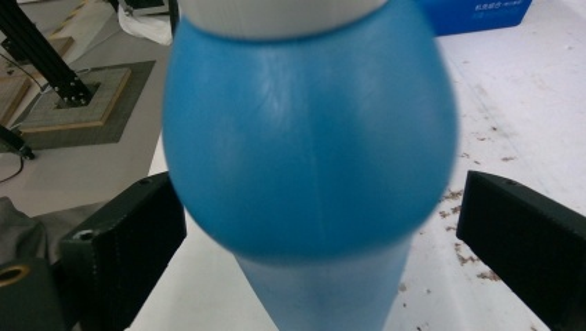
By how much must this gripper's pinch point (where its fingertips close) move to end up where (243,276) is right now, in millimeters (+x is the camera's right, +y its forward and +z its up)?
(-40, 82, -66)

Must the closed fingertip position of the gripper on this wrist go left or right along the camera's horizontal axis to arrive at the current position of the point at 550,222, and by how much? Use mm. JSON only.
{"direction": "right", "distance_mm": 49}

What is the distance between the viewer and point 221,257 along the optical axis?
0.204m

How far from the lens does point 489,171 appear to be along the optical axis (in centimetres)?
22.0

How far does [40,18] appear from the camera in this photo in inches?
87.91

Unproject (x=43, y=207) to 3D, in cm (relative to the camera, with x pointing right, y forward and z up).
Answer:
(-94.5, 113.1, -16.2)

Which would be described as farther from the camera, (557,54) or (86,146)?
(86,146)

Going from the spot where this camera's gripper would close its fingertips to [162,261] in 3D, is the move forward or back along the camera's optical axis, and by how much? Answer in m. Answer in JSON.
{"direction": "back", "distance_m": 0.032}

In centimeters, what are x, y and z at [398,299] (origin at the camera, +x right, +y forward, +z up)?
(6.2, 17.4, -7.9)

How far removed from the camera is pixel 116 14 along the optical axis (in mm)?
2111

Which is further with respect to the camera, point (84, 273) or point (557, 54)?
point (557, 54)

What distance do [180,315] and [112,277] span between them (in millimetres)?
145

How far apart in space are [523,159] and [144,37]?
6.890ft

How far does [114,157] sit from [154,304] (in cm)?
124.1

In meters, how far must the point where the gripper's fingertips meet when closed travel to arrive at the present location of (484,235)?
0.056

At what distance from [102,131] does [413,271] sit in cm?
150.2

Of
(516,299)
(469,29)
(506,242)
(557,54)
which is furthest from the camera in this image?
(469,29)

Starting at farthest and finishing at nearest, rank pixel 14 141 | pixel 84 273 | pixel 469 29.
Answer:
1. pixel 14 141
2. pixel 469 29
3. pixel 84 273

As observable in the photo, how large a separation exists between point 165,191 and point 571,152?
0.281 meters

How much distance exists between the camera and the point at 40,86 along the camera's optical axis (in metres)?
1.599

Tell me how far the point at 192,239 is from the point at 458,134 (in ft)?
0.735

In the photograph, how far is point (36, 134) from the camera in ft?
4.544

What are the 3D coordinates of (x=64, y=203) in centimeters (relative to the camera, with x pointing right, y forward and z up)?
(-86.6, 113.1, -14.6)

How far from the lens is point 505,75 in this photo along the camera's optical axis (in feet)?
0.930

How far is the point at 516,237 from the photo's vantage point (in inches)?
3.03

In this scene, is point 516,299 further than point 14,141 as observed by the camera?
No

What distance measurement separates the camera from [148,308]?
0.188 m
